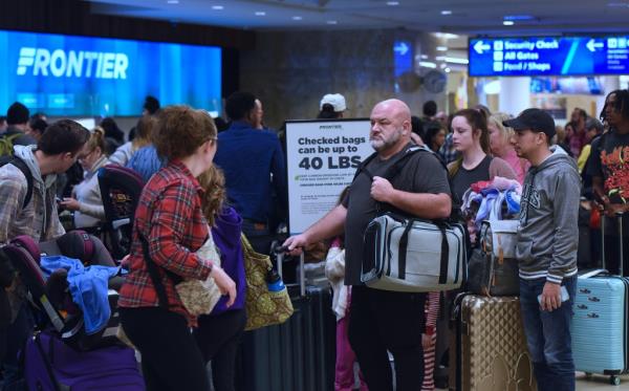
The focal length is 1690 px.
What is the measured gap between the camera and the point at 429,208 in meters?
7.76

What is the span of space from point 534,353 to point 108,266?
2.30m

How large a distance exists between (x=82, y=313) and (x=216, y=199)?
1050 mm

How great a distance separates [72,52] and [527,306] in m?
18.0

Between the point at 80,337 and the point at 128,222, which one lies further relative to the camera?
the point at 128,222

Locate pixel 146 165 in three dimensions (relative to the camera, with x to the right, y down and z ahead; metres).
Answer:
(-1.21, -0.22, 12.17)

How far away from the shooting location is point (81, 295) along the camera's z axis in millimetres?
7672

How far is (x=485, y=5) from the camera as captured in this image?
80.6 ft

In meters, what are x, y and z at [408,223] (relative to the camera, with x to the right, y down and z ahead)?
(0.43, 0.13, 7.71)

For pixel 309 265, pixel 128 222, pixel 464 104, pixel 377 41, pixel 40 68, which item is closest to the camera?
pixel 309 265

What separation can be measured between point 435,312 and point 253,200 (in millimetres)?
1796

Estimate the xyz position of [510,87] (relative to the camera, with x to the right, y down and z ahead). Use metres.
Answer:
(3.97, -2.19, 34.29)

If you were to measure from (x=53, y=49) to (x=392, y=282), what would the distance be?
60.8ft

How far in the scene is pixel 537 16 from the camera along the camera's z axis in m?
27.8

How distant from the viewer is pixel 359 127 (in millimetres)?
10211

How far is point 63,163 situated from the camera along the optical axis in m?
8.40

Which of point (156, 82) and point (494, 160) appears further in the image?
point (156, 82)

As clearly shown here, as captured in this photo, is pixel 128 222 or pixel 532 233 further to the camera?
pixel 128 222

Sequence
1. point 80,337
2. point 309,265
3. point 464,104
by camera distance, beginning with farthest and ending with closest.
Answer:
point 464,104 > point 309,265 > point 80,337

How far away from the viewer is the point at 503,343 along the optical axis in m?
9.47

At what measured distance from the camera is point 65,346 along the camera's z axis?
7.86 metres

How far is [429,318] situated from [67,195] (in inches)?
282

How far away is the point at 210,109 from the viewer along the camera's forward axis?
31.8 meters
